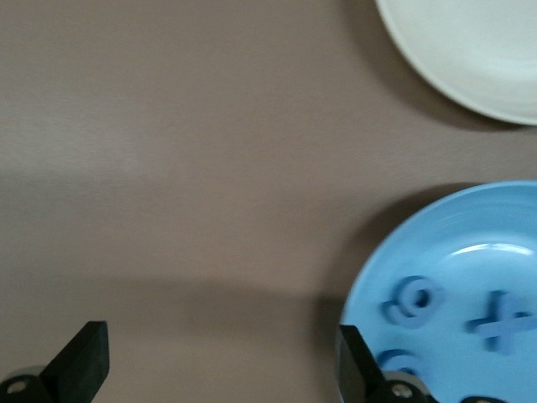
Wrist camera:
Q: In the photo, does the blue plate seen at (523, 222) appear to the left of the hand? (Y/N)
Don't guess: give "null" if it isn't shown.
A: N
Q: Would the jaws have to travel up or down in the wrist-cam image to be aimed directly at the beige plate seen at (464, 51)? Don't guess: give "null" if it isn't shown.
A: up
